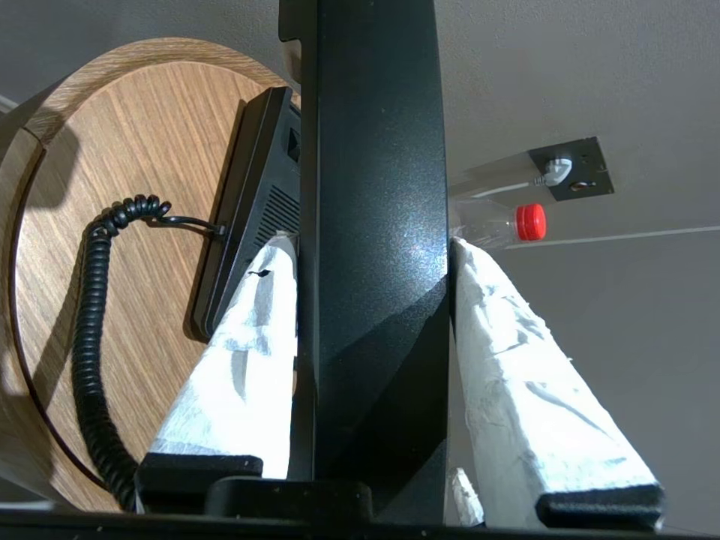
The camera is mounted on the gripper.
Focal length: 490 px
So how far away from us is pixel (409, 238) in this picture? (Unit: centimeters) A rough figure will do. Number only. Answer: 10
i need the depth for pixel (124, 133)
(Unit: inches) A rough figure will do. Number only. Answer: 14
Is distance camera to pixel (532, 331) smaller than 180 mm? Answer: Yes
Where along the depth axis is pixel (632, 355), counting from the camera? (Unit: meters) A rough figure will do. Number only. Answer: 0.86
